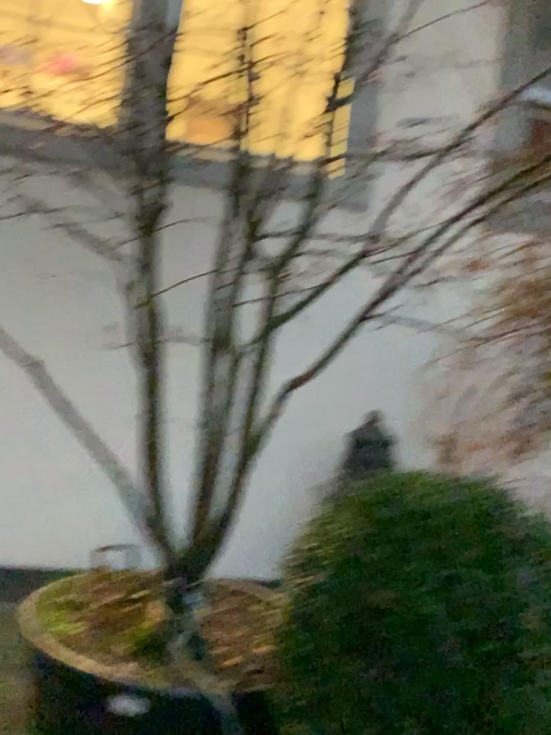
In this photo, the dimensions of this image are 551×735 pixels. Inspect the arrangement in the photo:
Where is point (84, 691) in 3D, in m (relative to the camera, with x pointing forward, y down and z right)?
(2.18, 0.70, -0.42)

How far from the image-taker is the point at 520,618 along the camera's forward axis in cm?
165

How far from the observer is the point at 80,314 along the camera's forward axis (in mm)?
3901

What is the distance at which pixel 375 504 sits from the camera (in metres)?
1.76

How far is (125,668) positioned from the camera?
2.14 metres

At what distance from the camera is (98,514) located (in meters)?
3.95

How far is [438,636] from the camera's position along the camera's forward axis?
1.66m

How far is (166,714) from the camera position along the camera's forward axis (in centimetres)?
205

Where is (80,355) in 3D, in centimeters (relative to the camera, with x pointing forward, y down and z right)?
(391, -5, -79)

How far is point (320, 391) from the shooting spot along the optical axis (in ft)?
12.7

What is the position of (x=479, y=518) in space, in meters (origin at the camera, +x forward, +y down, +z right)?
(1.76, 0.27, 0.36)

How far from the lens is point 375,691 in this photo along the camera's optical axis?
66.0 inches
